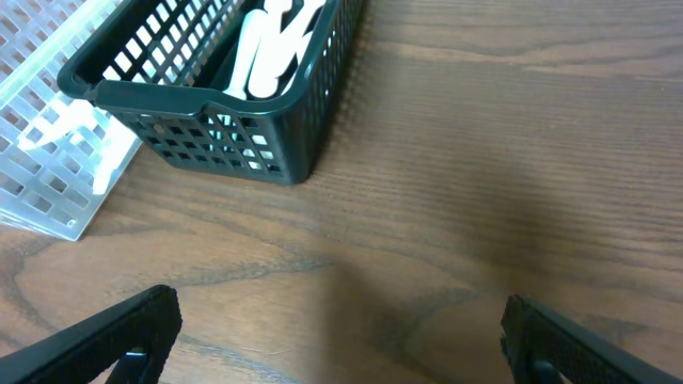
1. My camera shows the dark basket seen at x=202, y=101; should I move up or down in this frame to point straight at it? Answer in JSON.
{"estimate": "up"}
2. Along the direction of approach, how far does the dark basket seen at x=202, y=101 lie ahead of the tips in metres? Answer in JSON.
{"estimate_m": 0.074}
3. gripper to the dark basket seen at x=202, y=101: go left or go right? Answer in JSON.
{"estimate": "left"}
